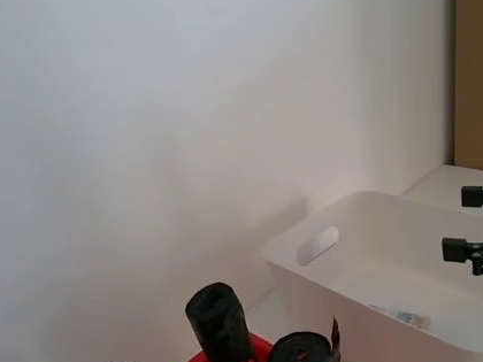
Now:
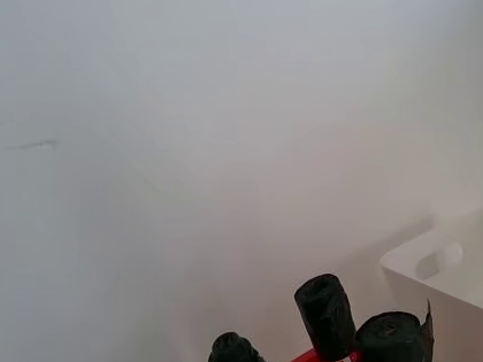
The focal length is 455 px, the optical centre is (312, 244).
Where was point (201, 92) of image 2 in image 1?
[48, 64]
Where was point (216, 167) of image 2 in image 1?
[73, 157]
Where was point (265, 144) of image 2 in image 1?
[131, 128]
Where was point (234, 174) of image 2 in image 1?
[95, 164]
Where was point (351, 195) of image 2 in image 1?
[228, 182]
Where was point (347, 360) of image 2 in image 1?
out of view
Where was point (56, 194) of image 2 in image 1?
out of view
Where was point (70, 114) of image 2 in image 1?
out of view
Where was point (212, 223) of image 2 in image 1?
[71, 223]
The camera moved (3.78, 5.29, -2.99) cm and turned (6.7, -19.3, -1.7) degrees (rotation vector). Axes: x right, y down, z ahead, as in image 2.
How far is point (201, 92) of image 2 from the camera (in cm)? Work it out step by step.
Same point in image 1: (48, 64)
Lens distortion: small
With the camera's turn undone = (48, 64) rotated by (-6.7, 19.3, 1.7) degrees = (234, 136)
Parallax in y = 136 - 92 = 44 px
Pixels from centre = 136 - 244 = -108 px
Depth = (focal length * move down - pixels from centre * move ahead) / parallax = (455 * 5.29 - (-108) * (-2.99)) / 44 = (2406.95 - 322.92) / 44 = 2084.03 / 44 = 47.4 cm
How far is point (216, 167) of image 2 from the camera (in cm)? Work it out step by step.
Same point in image 1: (73, 157)
Lens distortion: small
With the camera's turn undone = (73, 157) rotated by (-6.7, 19.3, 1.7) degrees = (248, 214)
Parallax in y = 214 - 167 = 47 px
Pixels from centre = 214 - 244 = -30 px
Depth = (focal length * move down - pixels from centre * move ahead) / parallax = (455 * 5.29 - (-30) * (-2.99)) / 47 = (2406.95 - 89.7) / 47 = 2317.25 / 47 = 49.3 cm
